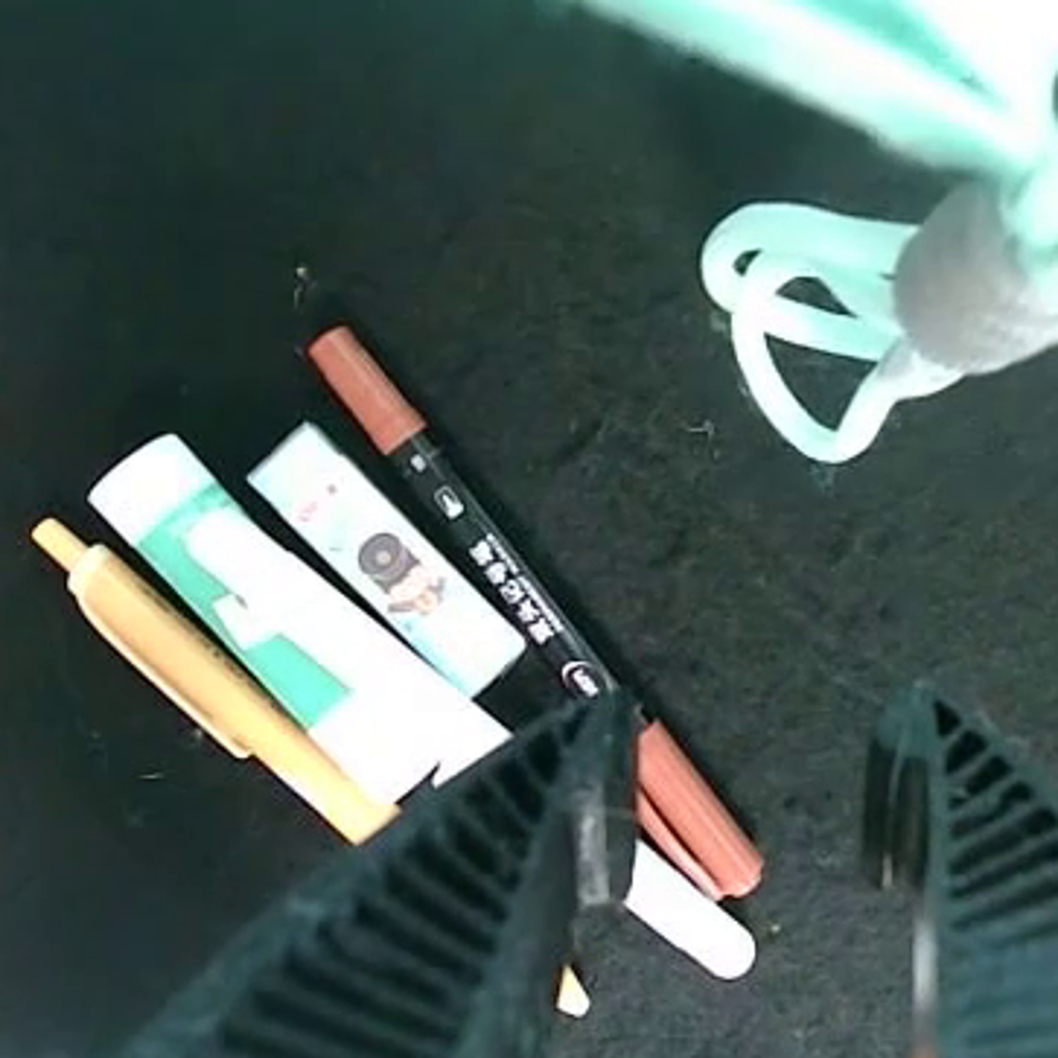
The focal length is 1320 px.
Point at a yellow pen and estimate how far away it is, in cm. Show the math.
Location: (123, 607)
Edges: (181, 707), (228, 655)
Size in pixels = √((228 − 181)² + (707 − 655)²) = 70 px
Real size ≈ 1.4 cm
Depth = focal length × real size / size in pixels = 1320 × 1.4 / 70 = 26.4 cm
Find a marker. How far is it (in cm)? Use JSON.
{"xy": [389, 418], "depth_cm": 27.4}
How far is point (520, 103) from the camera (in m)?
0.28
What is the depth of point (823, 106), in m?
0.29
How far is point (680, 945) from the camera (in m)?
0.29
